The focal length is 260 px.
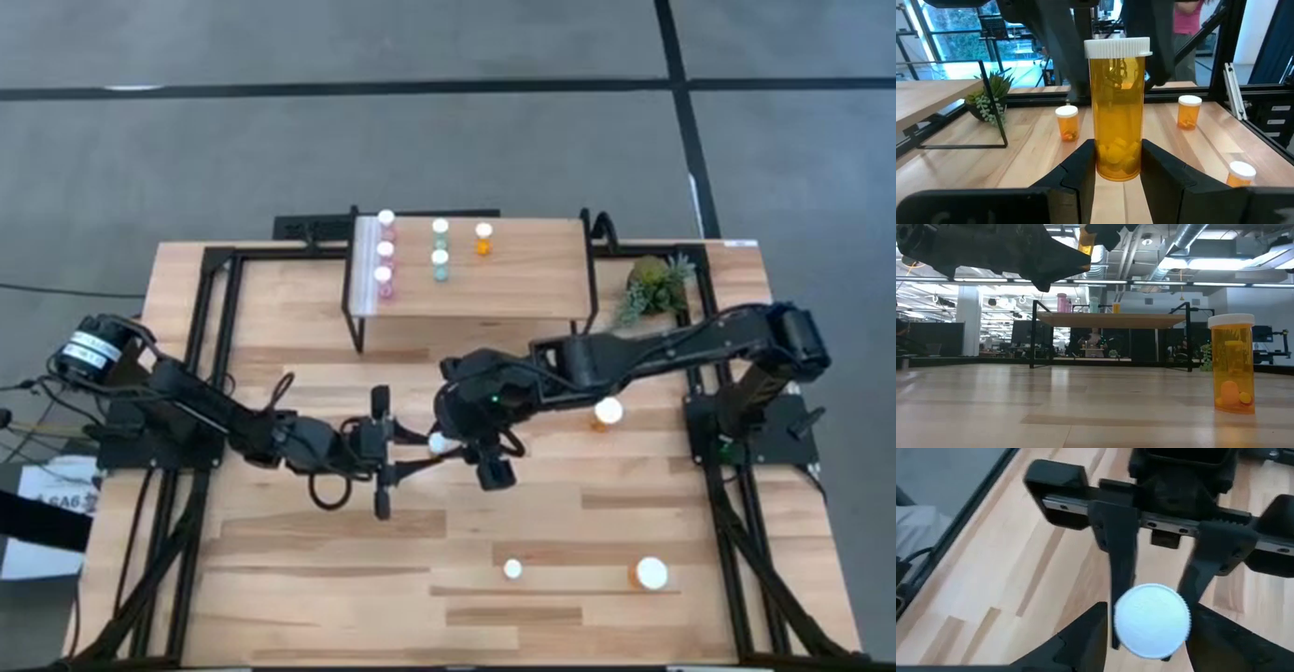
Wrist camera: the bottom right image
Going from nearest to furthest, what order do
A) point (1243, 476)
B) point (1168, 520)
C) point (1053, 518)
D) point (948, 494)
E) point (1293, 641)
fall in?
point (1168, 520) < point (1053, 518) < point (1293, 641) < point (1243, 476) < point (948, 494)

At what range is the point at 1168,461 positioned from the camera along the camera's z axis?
144 millimetres

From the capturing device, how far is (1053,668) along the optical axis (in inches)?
2.24

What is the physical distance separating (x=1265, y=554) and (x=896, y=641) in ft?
1.303

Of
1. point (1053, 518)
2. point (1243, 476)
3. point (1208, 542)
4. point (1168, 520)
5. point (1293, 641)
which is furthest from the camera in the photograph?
point (1243, 476)

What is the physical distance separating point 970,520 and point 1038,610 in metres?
0.182

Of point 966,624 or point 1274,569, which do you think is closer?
point 1274,569

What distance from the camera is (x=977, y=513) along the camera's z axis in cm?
41.0

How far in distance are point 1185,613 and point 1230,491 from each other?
1.248 ft

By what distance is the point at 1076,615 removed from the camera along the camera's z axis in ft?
1.066

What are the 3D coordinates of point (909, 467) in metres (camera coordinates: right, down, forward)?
(-1.079, -0.542, 1.648)

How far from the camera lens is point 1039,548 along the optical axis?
37.4 cm

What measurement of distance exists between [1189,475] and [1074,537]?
0.814ft

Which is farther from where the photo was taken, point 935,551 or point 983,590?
point 935,551

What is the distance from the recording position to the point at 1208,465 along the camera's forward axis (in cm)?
13.7

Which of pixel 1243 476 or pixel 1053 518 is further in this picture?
pixel 1243 476

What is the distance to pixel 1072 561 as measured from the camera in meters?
0.360

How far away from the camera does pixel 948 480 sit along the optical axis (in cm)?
157.2

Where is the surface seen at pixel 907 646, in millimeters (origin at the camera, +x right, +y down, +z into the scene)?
(-219, 102, 324)

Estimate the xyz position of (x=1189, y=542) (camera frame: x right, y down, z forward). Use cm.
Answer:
(13.4, -2.4, 35.9)

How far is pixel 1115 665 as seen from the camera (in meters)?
0.294

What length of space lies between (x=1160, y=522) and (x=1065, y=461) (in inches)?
13.29

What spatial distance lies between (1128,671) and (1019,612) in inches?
5.93
